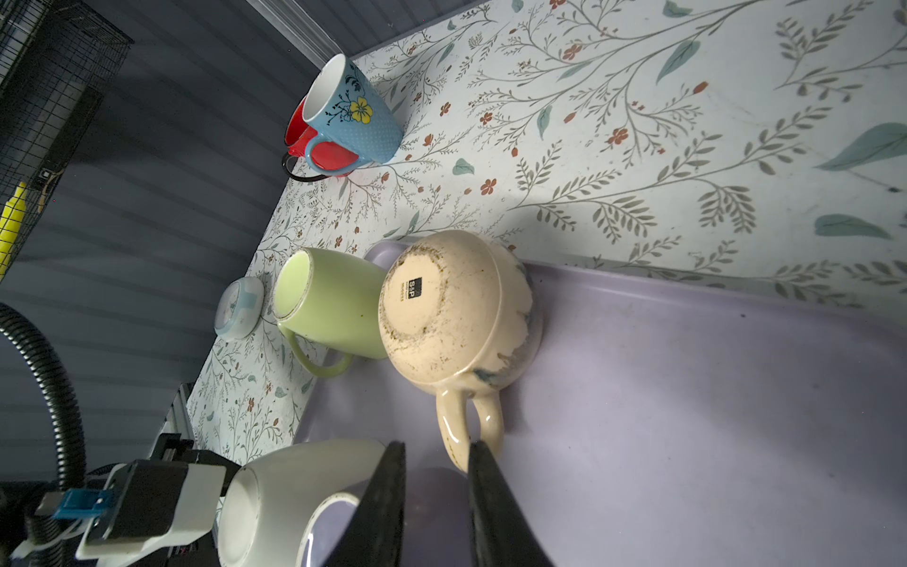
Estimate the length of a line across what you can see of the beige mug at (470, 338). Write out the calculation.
True size ≈ 8.7 cm
Opposite edges: (406, 378), (536, 299)
Size in pixels = sqrt((536 - 406)^2 + (378 - 299)^2) = 152 px
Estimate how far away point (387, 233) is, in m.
0.375
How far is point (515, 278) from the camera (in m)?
0.180
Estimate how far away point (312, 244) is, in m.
0.488
